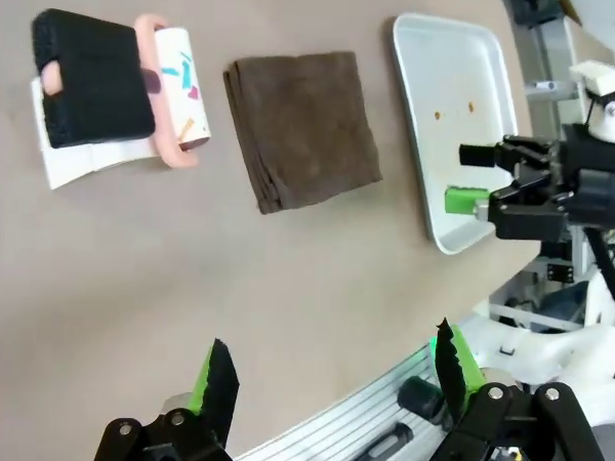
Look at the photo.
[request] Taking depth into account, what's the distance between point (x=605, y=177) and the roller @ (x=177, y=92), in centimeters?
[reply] 33.8
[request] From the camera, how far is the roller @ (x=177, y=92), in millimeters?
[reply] 270
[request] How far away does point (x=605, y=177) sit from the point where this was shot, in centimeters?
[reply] 21.3
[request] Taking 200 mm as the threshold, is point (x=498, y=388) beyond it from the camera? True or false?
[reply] false
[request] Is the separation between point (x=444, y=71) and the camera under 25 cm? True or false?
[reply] false
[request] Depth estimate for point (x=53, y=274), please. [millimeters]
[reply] 278
